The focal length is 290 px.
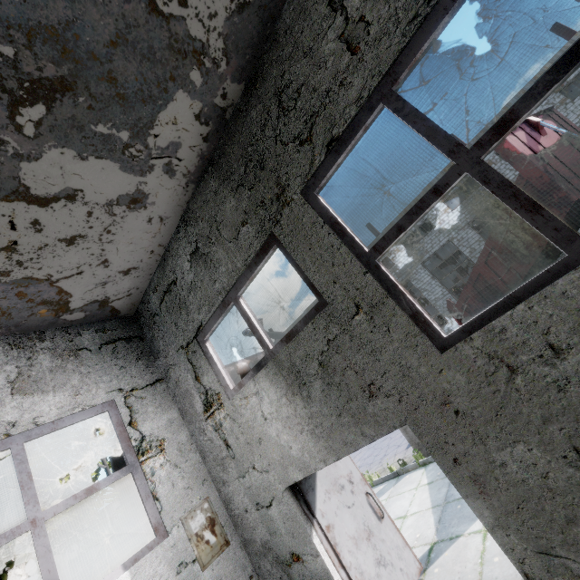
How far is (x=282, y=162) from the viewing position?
3859 millimetres

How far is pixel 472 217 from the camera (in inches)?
882

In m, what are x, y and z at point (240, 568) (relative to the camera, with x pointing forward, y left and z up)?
(4.93, 0.84, -4.73)

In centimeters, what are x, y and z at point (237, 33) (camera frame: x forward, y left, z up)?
(356, 64, 316)

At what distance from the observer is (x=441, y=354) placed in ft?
9.50

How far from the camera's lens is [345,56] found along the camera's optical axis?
10.5ft

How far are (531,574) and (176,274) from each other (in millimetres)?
6052

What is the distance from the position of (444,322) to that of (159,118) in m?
32.6

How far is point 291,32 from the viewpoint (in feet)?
11.8

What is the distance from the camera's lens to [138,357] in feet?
20.7

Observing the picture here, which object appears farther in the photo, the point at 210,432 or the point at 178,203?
the point at 210,432

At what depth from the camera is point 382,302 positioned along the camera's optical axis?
321cm

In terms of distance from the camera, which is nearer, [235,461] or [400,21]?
[400,21]

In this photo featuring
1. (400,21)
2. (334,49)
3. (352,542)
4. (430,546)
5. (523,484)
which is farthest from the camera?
(430,546)

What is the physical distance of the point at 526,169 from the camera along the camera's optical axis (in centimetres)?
781

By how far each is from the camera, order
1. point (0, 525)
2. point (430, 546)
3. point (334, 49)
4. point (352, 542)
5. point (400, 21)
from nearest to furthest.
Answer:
point (400, 21) → point (334, 49) → point (352, 542) → point (430, 546) → point (0, 525)

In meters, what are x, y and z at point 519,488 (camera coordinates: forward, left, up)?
(2.61, -2.07, -1.79)

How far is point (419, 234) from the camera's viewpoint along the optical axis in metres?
34.7

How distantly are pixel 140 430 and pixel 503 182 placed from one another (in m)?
6.53

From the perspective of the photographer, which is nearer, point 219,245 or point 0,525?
point 219,245

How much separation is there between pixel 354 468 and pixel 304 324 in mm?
3056

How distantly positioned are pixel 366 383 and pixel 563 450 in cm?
171

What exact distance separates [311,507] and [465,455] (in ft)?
8.71
